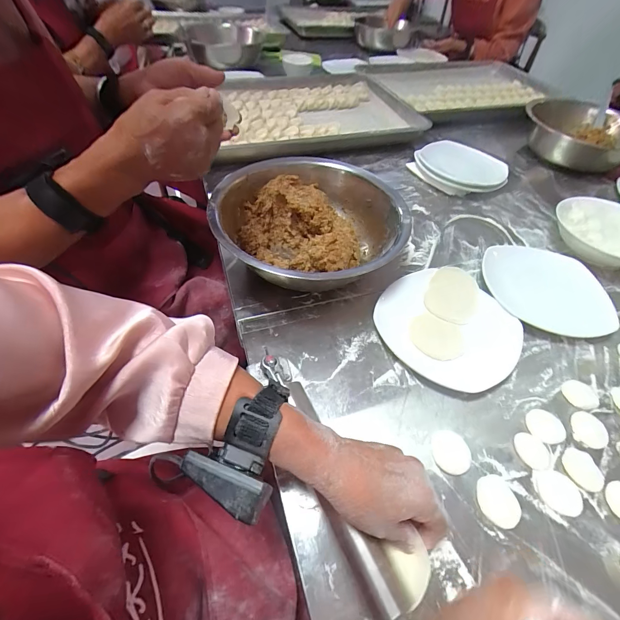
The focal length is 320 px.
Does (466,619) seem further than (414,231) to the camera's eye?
No

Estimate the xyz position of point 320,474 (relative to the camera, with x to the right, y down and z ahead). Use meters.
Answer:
(0.008, 0.117, 0.231)

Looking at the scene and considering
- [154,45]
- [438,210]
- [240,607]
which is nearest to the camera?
[240,607]

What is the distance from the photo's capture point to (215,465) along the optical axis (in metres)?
0.246

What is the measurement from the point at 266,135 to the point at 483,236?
0.507 m

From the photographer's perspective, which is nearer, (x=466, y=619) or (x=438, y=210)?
(x=466, y=619)

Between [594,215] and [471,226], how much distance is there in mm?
218

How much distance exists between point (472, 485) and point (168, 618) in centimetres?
28.7

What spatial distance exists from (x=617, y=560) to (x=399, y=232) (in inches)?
16.01

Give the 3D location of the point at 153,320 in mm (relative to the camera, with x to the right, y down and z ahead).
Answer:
(-117, 8, 241)

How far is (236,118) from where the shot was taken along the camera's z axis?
1.400 feet

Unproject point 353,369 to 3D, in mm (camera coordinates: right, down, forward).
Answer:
(54, 74, 401)

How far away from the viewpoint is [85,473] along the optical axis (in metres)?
0.191

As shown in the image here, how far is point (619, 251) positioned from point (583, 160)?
0.352m

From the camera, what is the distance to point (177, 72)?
431 millimetres

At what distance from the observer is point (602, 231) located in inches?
22.67

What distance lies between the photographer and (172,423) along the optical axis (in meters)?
0.241

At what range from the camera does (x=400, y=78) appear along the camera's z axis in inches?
43.90

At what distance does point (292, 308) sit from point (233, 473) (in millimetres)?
253

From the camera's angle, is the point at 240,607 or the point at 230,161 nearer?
the point at 240,607

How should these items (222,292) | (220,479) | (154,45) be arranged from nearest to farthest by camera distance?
1. (220,479)
2. (222,292)
3. (154,45)

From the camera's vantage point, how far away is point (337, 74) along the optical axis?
39.79 inches

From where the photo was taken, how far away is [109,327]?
0.225 m
